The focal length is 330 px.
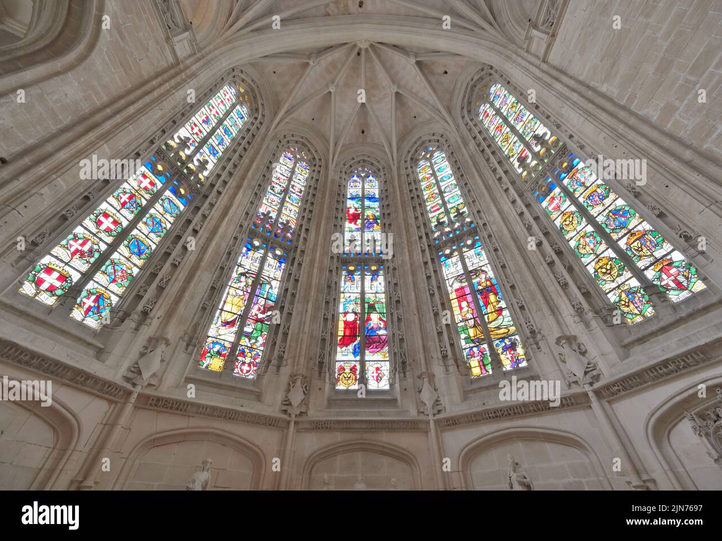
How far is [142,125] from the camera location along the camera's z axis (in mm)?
7339

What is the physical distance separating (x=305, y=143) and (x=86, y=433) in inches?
527

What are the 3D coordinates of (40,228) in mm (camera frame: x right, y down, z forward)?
(-5623, -741, 5727)

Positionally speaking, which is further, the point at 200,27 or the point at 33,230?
the point at 200,27

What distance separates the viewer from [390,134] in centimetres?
1586

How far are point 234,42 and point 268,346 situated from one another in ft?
31.3

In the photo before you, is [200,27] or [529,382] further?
[200,27]

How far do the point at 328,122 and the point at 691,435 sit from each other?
53.6 ft

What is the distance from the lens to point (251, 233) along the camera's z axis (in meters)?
11.1

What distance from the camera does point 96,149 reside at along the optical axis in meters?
6.35

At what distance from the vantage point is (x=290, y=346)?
9.27 m

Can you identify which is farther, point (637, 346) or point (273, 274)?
point (273, 274)

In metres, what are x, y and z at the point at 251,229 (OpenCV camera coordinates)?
(-3.78, -1.41, 11.20)

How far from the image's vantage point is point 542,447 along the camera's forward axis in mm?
6806

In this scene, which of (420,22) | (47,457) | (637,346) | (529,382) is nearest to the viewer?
(47,457)

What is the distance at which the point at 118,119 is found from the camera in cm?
675

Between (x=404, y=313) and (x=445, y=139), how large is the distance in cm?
890

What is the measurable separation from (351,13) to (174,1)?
7.19 meters

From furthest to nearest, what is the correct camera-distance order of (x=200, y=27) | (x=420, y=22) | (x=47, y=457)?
1. (x=420, y=22)
2. (x=200, y=27)
3. (x=47, y=457)

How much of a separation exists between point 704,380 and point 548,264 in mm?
3844

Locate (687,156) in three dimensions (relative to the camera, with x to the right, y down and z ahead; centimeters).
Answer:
(554, -193, 549)

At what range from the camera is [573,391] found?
664 cm

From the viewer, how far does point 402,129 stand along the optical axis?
53.0 ft
